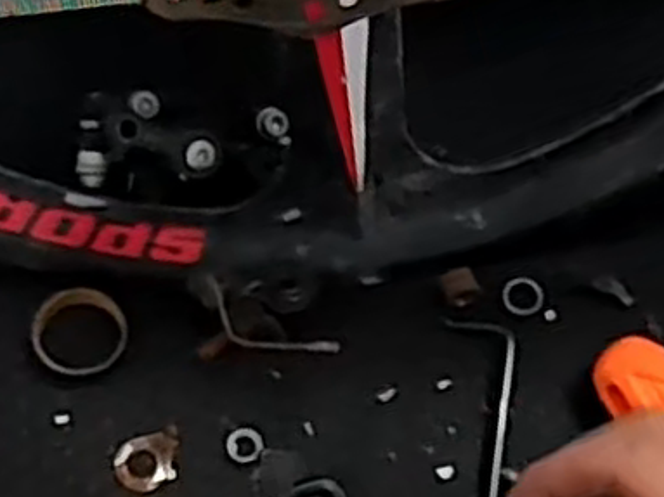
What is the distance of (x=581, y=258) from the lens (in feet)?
1.365

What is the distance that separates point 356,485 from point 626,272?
0.123m

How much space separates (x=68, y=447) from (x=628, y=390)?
183 millimetres

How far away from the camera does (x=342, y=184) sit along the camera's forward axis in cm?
39.7

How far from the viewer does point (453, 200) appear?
0.415 meters

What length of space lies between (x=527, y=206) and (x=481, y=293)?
35 mm

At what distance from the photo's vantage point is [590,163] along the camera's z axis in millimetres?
401

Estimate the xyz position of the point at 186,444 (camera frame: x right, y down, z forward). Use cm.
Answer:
(-4.9, 6.6, 38.2)

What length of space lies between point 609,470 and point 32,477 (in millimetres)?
186

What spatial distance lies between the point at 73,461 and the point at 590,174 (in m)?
0.201

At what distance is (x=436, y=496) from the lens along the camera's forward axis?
0.385m

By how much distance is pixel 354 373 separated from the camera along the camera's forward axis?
1.316 ft

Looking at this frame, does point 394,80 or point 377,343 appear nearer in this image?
point 394,80

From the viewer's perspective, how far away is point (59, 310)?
393 millimetres

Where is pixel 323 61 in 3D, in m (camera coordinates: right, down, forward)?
(-0.003, -0.058, 0.356)

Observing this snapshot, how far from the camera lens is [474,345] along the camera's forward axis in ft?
1.330

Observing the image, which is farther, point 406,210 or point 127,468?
point 406,210

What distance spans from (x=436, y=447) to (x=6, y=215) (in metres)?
0.166

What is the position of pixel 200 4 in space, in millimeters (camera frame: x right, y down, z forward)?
(-35, -64, 299)

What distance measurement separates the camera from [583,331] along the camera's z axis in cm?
40.9
